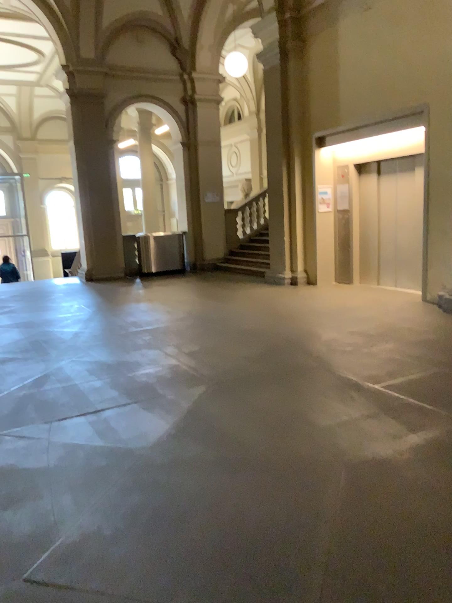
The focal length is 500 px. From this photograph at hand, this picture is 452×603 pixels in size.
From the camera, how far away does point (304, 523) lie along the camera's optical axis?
7.32 feet

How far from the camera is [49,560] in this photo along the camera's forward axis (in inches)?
81.5

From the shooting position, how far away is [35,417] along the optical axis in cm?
361

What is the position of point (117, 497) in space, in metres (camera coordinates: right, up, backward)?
(-0.55, -0.99, -2.51)

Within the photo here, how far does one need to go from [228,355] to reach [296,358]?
67 cm

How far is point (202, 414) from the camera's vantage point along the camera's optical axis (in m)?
3.51

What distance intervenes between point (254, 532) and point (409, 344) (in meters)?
3.31

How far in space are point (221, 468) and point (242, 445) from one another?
11.9 inches

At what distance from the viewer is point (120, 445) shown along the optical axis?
3.10m

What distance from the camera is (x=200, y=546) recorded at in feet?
6.90

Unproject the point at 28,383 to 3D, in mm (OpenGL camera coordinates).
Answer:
(-1712, -725, -4320)

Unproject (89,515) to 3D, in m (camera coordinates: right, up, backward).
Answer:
(-0.65, -1.02, -2.37)

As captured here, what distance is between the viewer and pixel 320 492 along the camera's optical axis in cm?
247

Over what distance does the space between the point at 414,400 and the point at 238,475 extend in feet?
5.17

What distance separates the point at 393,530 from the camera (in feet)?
7.07

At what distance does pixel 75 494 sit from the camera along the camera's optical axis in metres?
2.56

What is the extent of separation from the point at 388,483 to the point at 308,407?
106 centimetres
